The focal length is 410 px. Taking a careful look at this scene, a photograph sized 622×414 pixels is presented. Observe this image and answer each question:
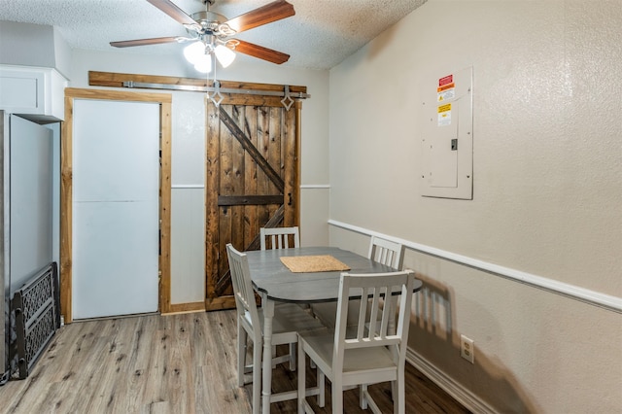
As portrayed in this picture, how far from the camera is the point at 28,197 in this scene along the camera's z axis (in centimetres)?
295

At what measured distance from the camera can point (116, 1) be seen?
2.67 metres

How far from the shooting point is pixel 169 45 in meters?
3.52

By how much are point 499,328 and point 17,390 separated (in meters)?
2.80

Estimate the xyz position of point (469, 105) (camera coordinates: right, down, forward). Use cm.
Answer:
(89, -57, 229)

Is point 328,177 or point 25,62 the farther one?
point 328,177

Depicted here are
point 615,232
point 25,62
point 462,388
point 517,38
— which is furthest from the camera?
point 25,62

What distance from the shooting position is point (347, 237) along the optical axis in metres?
3.95

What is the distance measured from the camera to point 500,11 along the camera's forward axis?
81.4 inches

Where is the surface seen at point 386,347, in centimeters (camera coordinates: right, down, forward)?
(39, 73, 213)

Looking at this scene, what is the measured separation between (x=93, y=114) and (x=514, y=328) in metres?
3.69

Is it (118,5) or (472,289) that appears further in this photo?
(118,5)

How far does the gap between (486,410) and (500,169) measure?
4.21ft

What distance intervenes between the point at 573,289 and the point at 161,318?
3.34m

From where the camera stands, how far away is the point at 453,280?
244cm

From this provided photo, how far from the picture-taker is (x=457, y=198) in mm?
2396

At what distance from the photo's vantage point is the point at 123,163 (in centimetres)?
375

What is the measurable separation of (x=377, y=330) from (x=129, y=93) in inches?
119

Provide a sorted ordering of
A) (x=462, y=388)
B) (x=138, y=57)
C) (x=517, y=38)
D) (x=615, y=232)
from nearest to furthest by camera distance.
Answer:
1. (x=615, y=232)
2. (x=517, y=38)
3. (x=462, y=388)
4. (x=138, y=57)

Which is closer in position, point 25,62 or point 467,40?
point 467,40

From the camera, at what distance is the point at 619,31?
1.52 m

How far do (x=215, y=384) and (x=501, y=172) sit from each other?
82.2 inches

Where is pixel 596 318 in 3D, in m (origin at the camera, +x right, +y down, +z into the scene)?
(1.13, 0.44, 1.61)
